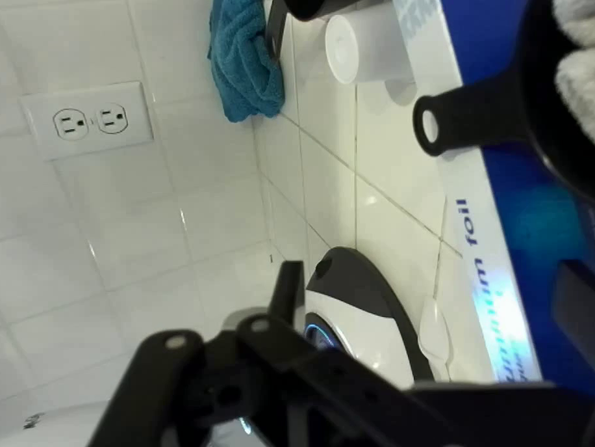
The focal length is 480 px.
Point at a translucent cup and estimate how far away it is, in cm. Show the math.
Position in the image: (374, 43)
Edges: (354, 11), (373, 81)
Size in pixels = √((373 - 354)² + (81 - 11)²) = 73 px
Physical size ≈ 3.9 cm
Distance from the camera = focal length × physical size / size in pixels = 480 × 3.9 / 73 = 25.6 cm
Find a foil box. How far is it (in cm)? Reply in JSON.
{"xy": [510, 205], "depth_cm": 18.1}
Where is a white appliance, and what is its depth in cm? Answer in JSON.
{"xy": [366, 323], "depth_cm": 40.2}
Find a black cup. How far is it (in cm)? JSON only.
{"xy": [540, 101], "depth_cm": 14.5}
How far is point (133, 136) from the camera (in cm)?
55.4
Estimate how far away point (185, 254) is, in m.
0.667
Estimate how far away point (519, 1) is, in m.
0.172
